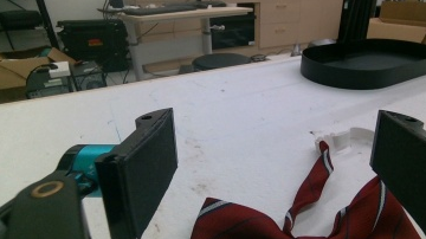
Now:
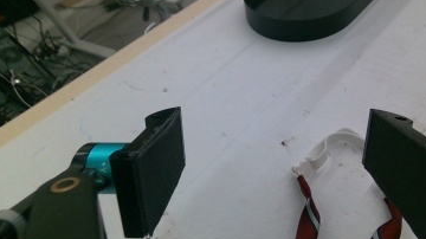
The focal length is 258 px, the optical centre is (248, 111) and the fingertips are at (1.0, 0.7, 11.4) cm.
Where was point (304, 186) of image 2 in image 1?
[323, 145]
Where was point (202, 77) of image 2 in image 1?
[255, 90]
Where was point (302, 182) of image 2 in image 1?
[322, 144]
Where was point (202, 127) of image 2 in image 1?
[246, 112]
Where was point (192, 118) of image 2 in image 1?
[239, 107]
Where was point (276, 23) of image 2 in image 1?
[323, 69]
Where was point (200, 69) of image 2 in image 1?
[254, 86]
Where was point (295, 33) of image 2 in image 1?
[337, 81]
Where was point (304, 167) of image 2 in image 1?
[327, 138]
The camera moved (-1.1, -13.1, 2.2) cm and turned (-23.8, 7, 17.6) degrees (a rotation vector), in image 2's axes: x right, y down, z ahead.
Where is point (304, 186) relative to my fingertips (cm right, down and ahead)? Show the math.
Match in image 1: (323, 145)
Lens distortion: small
Without the rotation = (323, 145) rotated by (23.8, -7, -17.6) degrees = (283, 17)
Parallax in y = 17 - 186 = -169 px
Pixels from centre = 17 - 111 = -94 px
Depth = (focal length * move down - pixels from centre * move ahead) / parallax = (258 * (-13.1) - (-94) * 2.2) / (-169) = (-3379.8 - (-206.8)) / (-169) = -3173 / (-169) = 18.8 cm
Right of the camera = (x - centre x) * depth / focal length = (304 - 248) * 18.8 / 258 = 4.1 cm
Down from the camera = (y - centre y) * depth / focal length = (186 - 111) * 18.8 / 258 = 5.5 cm
Offset = (right, down, depth) - fingertips = (4.1, 5.5, 18.8) - (1.0, 0.7, 11.4) = (3.1, 4.8, 7.4) cm
Is that point where the fingertips would close? no
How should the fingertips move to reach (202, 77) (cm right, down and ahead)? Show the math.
Match in image 1: (255, 90)
Lens distortion: small
Without the rotation = (255, 90) rotated by (23.8, -7, -17.6) degrees = (196, -24)
Parallax in y = -24 - 77 = -101 px
Pixels from centre = -24 - 111 = -135 px
Depth = (focal length * move down - pixels from centre * move ahead) / parallax = (258 * (-13.1) - (-135) * 2.2) / (-101) = (-3379.8 - (-297)) / (-101) = -3082.8 / (-101) = 30.5 cm
Right of the camera = (x - centre x) * depth / focal length = (202 - 248) * 30.5 / 258 = -5.4 cm
Down from the camera = (y - centre y) * depth / focal length = (77 - 111) * 30.5 / 258 = -4.0 cm
Offset = (right, down, depth) - fingertips = (-5.4, -4.0, 30.5) - (1.0, 0.7, 11.4) = (-6.4, -4.7, 19.1) cm
Is that point where the fingertips would close? no
